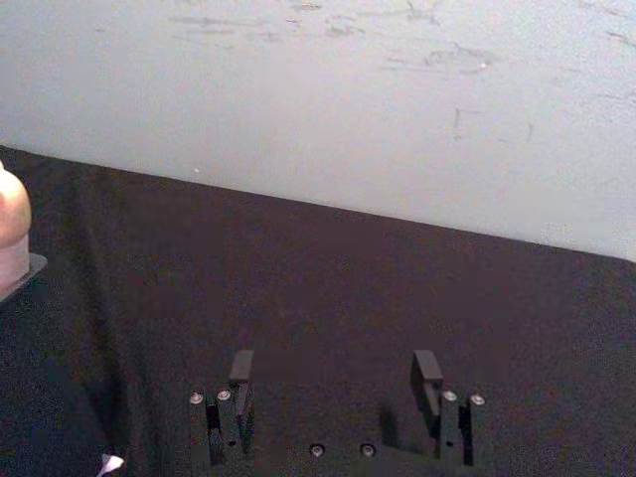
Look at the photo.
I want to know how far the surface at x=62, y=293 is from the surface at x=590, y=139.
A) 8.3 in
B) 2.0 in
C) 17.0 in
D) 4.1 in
C
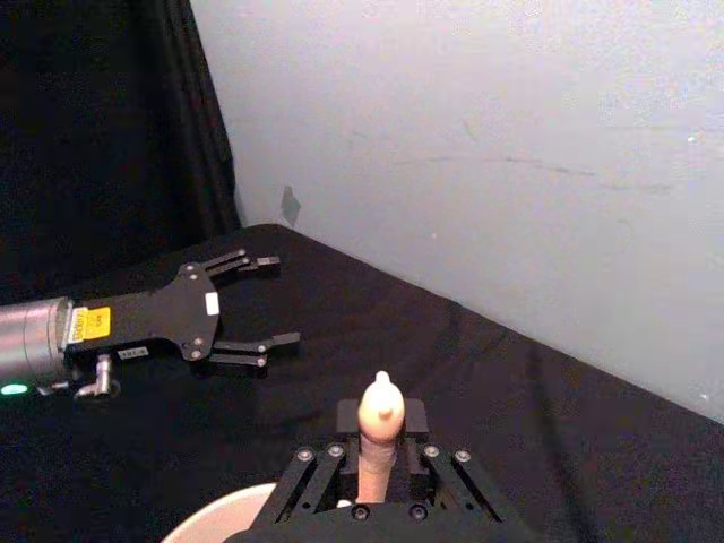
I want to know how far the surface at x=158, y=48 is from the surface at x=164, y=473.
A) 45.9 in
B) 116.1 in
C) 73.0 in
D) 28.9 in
D
